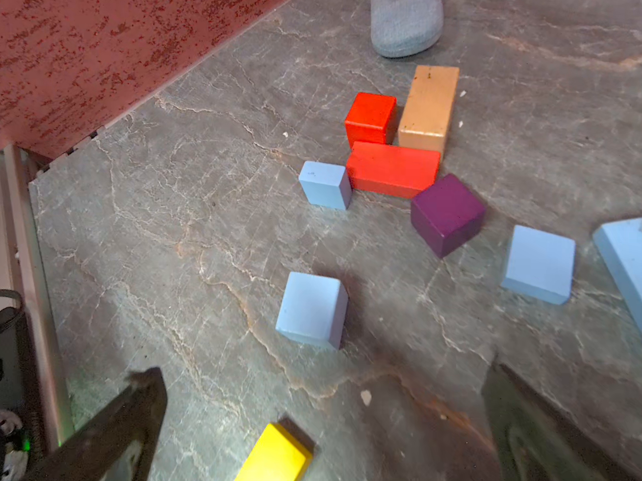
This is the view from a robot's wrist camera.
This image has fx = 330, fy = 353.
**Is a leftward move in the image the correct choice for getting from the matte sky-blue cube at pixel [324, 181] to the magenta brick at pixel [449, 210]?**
No.

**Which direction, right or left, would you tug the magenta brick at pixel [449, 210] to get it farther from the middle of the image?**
Right.

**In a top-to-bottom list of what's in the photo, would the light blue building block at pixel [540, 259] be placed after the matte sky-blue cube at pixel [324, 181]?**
Yes.

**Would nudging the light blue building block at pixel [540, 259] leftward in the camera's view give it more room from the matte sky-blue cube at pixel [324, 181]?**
No.

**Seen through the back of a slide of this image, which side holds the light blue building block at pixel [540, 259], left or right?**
Left.

